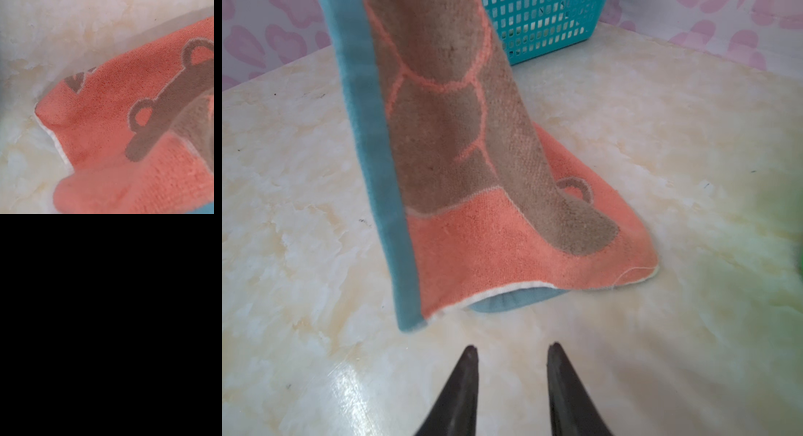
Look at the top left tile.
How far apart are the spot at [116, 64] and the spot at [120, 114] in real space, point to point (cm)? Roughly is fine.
5
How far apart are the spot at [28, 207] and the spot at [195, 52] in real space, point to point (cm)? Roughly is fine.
25
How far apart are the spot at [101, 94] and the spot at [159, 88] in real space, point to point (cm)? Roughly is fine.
6
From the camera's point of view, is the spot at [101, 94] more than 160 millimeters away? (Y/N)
Y
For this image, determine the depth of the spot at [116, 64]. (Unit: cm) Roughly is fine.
28
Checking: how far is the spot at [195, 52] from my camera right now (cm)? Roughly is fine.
26
